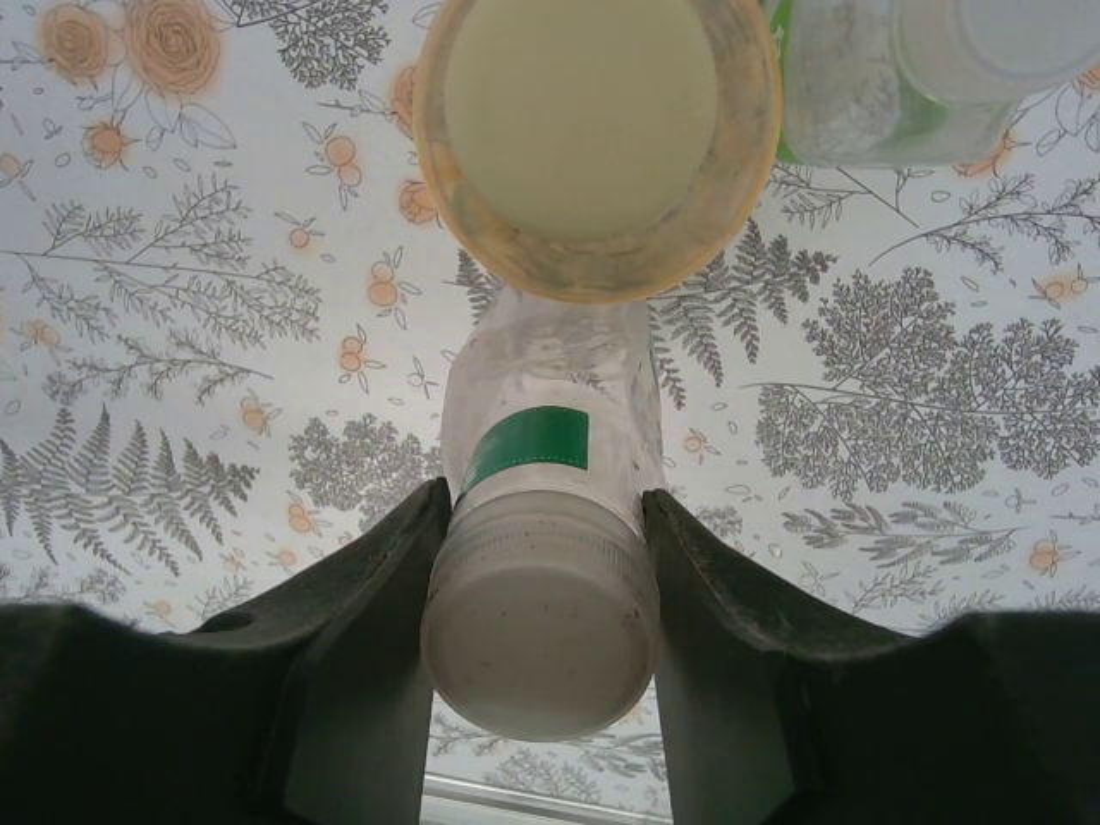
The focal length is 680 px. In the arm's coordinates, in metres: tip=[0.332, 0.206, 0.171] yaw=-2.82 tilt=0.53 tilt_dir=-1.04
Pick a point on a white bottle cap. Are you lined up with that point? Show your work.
White bottle cap: pixel (542, 628)
Going straight down, the gripper lands at: (545, 496)
Gap right in the image ≈ 0.005 m
Gap up in the image ≈ -0.001 m
Image right, in the arm's axes = (cos(yaw), sin(yaw)) = (cos(-2.82), sin(-2.82)) = (-0.949, -0.316)
Image up, in the arm's axes = (-sin(yaw), cos(yaw)) = (0.316, -0.949)
Move = gap right × image right + gap up × image up = 0.005 × (-0.949, -0.316) + (-0.001) × (0.316, -0.949) = (-0.005, -0.001) m
Goal = tip + move = (0.332, 0.206) + (-0.005, -0.001) = (0.327, 0.205) m
Distance to move = √((-0.005)² + (-0.001)²) = 0.005 m
Lined up (within 0.02 m)? 0.005 < 0.02, so yes
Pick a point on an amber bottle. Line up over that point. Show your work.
Amber bottle: pixel (585, 129)
Going straight down, the gripper lands at: (545, 496)
Gap right in the image ≈ 0.012 m
Gap up in the image ≈ 0.073 m
Image right, in the arm's axes = (cos(yaw), sin(yaw)) = (cos(-2.82), sin(-2.82)) = (-0.949, -0.316)
Image up, in the arm's axes = (-sin(yaw), cos(yaw)) = (0.316, -0.949)
Move = gap right × image right + gap up × image up = 0.012 × (-0.949, -0.316) + 0.073 × (0.316, -0.949) = (0.012, -0.073) m
Goal = tip + move = (0.332, 0.206) + (0.012, -0.073) = (0.344, 0.133) m
Distance to move = √(0.012² + (-0.073)²) = 0.074 m
Lined up already (within 0.02 m)? 0.074 ≥ 0.02, so no
